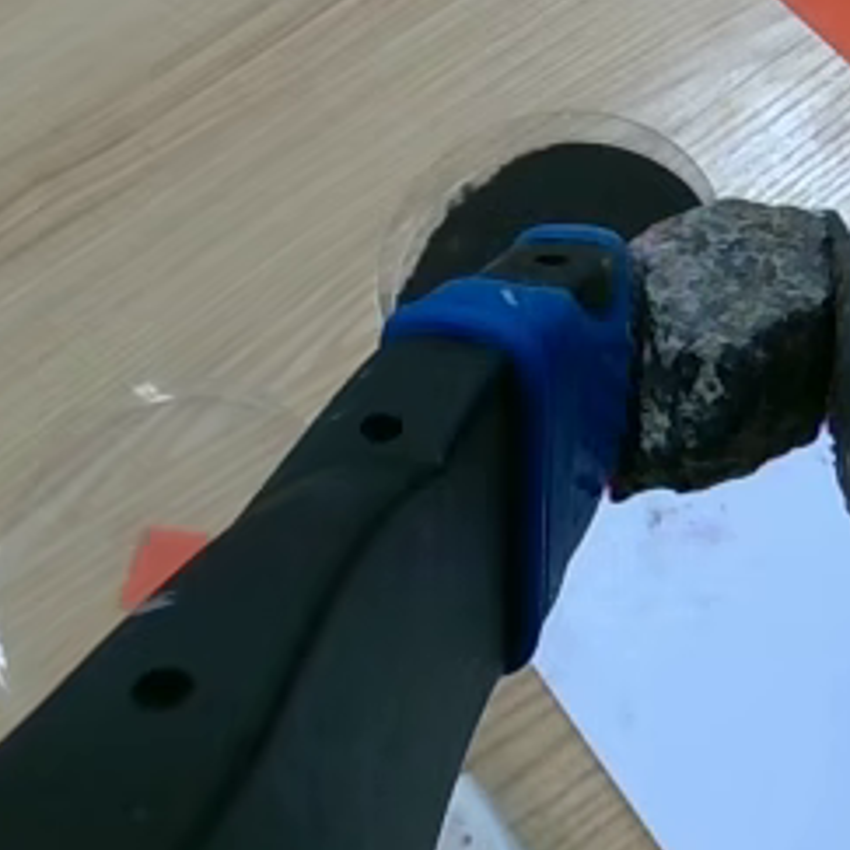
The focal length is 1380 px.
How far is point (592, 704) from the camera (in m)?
0.295
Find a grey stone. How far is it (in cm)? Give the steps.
Location: (736, 341)
Edge pixels: (723, 480), (740, 200)
Apparent size = sqrt((740 - 723)^2 + (480 - 200)^2) = 281 px
Actual size: about 3.0 cm
Depth = focal length * actual size / apparent size = 1380 * 3.0 / 281 = 14.7 cm
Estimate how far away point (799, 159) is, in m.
0.358
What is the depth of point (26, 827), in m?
0.068
